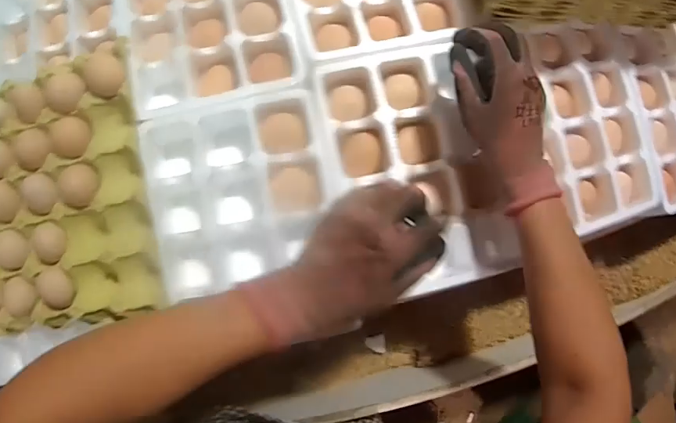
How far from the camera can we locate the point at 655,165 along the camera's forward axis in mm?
477

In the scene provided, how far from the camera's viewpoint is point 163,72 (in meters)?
0.501

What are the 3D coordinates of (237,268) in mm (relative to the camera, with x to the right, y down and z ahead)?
(-107, 62, 508)

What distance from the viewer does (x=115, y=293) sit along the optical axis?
42.4 centimetres

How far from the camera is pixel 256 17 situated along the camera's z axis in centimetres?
49.2

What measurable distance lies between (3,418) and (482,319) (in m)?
0.616

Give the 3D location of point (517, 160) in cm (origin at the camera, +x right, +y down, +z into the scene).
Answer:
(14.7, -3.8, 37.4)

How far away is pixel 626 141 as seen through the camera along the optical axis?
0.508 m

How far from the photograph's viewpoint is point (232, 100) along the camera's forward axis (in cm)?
45.9

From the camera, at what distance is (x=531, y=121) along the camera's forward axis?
0.373m

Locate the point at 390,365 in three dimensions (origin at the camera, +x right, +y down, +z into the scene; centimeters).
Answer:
(7.5, 21.8, 65.2)

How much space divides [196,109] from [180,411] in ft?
1.285

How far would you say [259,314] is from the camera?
1.072ft

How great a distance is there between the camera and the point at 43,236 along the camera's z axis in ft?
1.330
